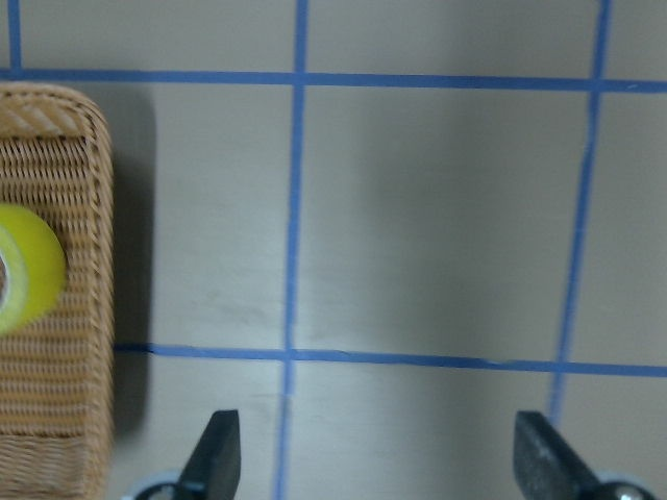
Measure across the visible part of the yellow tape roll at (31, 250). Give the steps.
True size ≈ 8.9 cm
Edge pixels: (32, 213), (32, 319)
Size in the image = 319 - 213 = 106 px
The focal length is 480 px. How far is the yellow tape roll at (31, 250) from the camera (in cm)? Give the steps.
Depth = focal length * true size / size in the image = 480 * 8.9 / 106 = 40.3 cm
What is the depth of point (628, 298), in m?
0.432
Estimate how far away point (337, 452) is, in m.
0.462
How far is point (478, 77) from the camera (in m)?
0.410
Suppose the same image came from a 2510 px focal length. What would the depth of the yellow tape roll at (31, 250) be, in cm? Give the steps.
Depth = focal length * true size / size in the image = 2510 * 8.9 / 106 = 210.7 cm
